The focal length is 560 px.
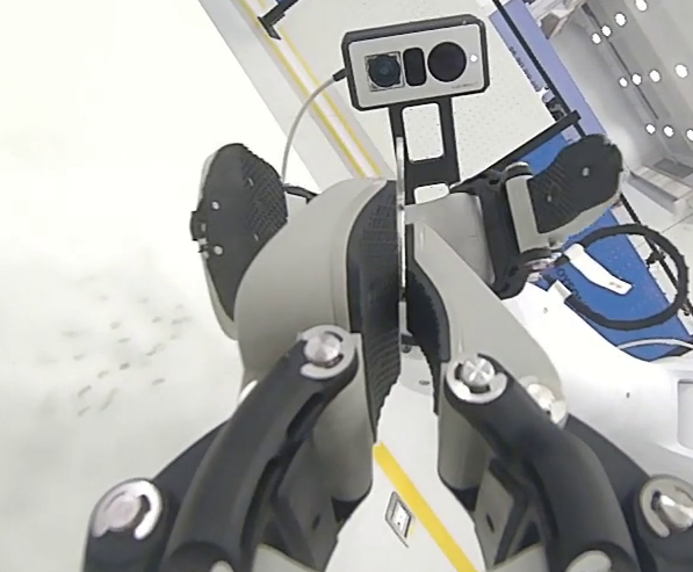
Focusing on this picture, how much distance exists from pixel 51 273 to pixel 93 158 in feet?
0.34

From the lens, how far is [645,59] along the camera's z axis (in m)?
6.62

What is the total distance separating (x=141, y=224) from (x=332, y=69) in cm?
303.2

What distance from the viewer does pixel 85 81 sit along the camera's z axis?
1.338 ft

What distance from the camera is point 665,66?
659.3cm

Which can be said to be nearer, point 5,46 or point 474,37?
point 474,37

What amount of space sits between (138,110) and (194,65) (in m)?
0.15

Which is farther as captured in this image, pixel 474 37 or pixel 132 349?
pixel 132 349

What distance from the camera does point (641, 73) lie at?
668.3cm

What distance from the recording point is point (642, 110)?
6846mm

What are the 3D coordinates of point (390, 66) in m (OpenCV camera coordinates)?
(0.020, -0.103, 0.252)

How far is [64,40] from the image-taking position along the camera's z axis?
16.14 inches

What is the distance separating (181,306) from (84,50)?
21.5cm

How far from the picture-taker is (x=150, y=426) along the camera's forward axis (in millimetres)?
316

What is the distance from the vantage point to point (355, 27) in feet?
9.96

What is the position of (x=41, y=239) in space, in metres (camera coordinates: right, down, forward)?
(-0.163, -0.025, 0.314)

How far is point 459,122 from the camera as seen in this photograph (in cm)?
305.0

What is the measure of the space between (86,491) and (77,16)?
35.6 cm

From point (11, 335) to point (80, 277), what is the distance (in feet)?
0.19

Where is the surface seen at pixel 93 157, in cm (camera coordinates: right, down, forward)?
(-16.7, -8.5, 37.9)
